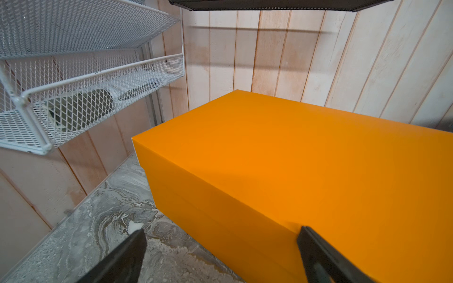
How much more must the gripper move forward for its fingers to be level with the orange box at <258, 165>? Approximately 5.5 cm.
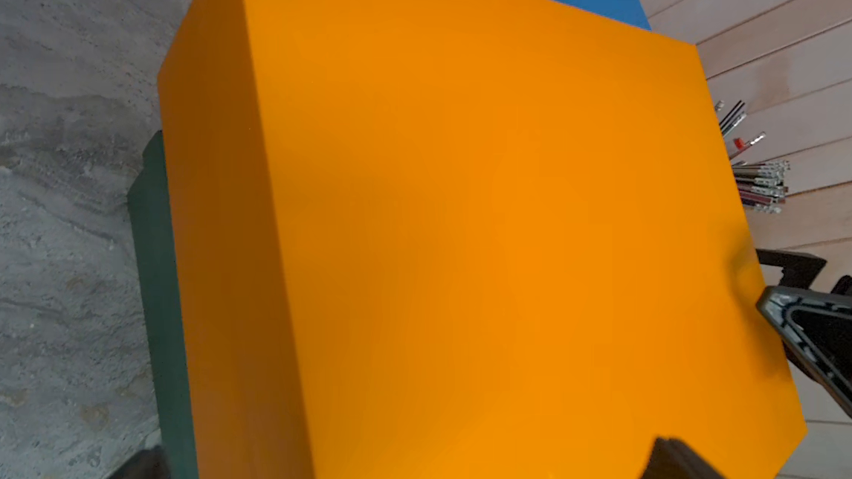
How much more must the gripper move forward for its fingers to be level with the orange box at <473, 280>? Approximately 9.3 cm.
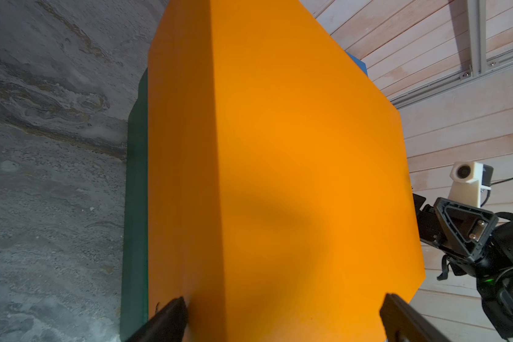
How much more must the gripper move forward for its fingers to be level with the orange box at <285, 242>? Approximately 1.4 cm.
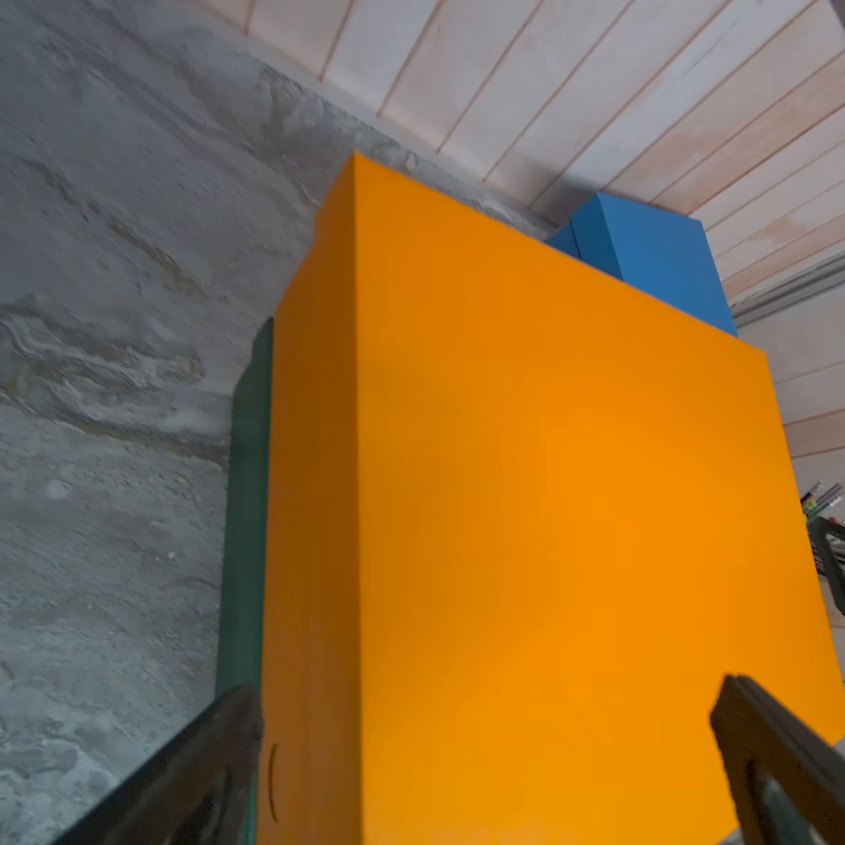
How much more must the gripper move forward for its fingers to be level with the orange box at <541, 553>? Approximately 7.9 cm.
